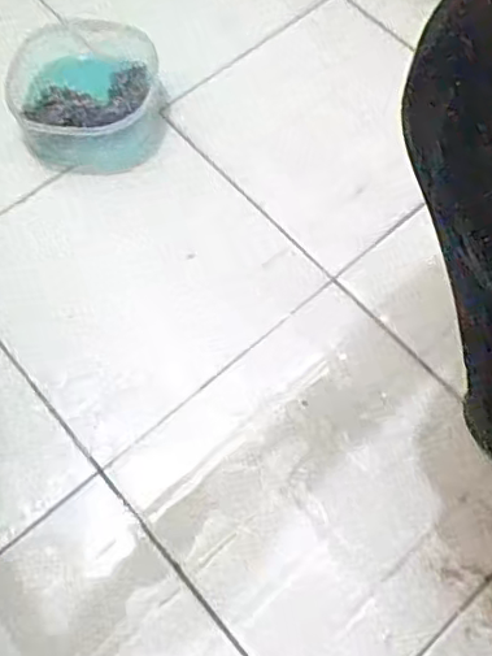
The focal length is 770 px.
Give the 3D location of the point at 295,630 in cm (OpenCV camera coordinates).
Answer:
(3.5, 21.5, 57.0)

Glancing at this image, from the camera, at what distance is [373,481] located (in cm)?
61.0

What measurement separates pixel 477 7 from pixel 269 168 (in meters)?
0.428

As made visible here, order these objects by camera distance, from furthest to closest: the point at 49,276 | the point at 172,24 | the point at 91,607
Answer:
the point at 172,24 > the point at 49,276 > the point at 91,607

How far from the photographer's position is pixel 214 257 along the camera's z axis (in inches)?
27.93

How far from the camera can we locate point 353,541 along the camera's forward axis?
1.934ft

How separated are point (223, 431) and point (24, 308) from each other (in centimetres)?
21.2

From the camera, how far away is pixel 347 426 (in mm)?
630

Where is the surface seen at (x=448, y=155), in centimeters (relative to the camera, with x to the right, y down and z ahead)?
(10.9, -9.3, 40.6)

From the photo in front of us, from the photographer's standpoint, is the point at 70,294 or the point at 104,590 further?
the point at 70,294

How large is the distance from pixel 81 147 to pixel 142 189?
6.8 cm

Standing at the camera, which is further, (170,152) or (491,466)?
(170,152)

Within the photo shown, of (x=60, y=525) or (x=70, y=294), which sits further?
(x=70, y=294)

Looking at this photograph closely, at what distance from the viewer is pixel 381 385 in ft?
2.116

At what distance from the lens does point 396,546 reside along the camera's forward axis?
0.585 m

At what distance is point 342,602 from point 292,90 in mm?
484

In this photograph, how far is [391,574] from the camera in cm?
57.5

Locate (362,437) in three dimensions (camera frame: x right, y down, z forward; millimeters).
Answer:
(94, 87, 626)

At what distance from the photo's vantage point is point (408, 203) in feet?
2.402

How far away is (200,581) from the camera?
58.3 cm

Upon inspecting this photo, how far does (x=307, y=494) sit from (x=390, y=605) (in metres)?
0.098

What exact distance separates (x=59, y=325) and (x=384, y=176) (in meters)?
0.337

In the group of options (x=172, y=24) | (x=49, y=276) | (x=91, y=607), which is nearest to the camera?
(x=91, y=607)
